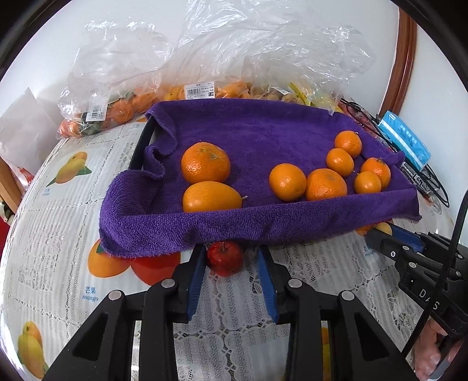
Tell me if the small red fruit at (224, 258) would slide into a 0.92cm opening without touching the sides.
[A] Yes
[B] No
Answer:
B
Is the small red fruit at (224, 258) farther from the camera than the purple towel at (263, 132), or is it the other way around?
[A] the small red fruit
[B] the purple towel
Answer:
B
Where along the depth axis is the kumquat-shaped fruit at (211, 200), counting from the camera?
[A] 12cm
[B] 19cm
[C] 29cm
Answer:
A
